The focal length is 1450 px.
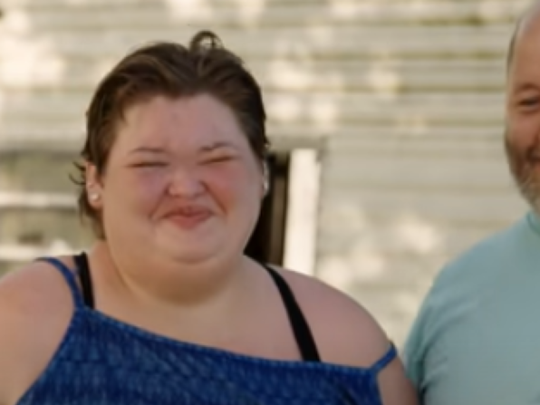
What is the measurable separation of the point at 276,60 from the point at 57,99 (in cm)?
120

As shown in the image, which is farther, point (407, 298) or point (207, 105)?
point (407, 298)

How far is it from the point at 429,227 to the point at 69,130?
6.36 ft

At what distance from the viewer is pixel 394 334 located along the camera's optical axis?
6.74m

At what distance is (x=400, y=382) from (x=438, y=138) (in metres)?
4.19

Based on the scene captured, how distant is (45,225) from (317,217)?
1.45 m

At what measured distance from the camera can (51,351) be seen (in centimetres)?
229

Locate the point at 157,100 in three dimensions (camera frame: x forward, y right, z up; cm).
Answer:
(236, -18, 17)

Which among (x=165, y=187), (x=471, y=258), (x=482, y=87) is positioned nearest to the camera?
(x=165, y=187)

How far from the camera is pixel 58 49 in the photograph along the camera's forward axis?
7.39 meters

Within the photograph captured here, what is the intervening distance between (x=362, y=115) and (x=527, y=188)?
13.9 ft

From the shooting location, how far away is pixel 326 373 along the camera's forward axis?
241 centimetres

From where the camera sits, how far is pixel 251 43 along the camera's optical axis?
7.03 metres

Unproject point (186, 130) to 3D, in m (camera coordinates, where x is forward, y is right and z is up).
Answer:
(2.34, -0.13, 0.12)

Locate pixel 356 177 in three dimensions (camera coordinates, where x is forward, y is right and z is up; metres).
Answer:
(6.83, 0.41, 0.12)

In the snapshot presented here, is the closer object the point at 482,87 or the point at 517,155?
the point at 517,155

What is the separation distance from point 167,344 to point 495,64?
4.51 meters

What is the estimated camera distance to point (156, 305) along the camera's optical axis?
7.91ft

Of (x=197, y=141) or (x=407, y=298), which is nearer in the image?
(x=197, y=141)

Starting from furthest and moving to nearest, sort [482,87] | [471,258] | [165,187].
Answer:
[482,87]
[471,258]
[165,187]

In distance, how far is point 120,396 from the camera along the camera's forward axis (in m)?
2.27

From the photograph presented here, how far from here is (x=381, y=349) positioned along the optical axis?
8.38 feet

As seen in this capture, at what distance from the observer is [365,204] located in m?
6.81
